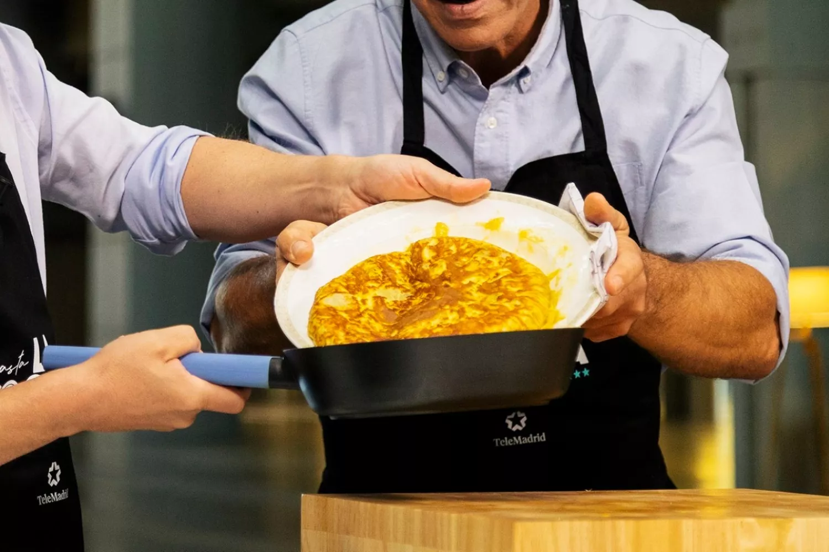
The black frying pan: how long? (Unit: centimetres) Leave out the unit.
40
Guess the length of the spanish potato omelette. (Unit: centimetres) Leave out the unit.
21
Tell me the distance between the camera and the shirt cuff located at (160,191). (Unit: centimetres) Leave out the unit.
160
What's the z-distance of the spanish potato omelette from the camera? (Unit: centimetres) Leave out the unit.
140
